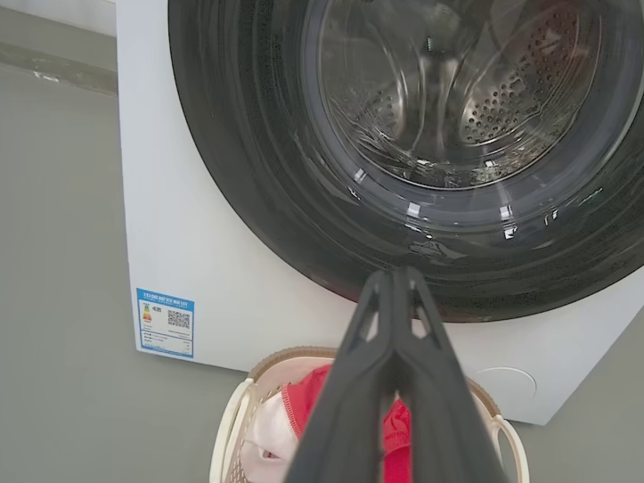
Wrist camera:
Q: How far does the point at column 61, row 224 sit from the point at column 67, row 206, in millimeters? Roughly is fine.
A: ~48 millimetres
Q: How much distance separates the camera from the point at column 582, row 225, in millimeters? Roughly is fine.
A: ~361 millimetres
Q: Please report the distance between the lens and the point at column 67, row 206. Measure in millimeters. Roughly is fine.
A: ~797 millimetres
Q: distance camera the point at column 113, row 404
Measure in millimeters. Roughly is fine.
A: ~548 millimetres
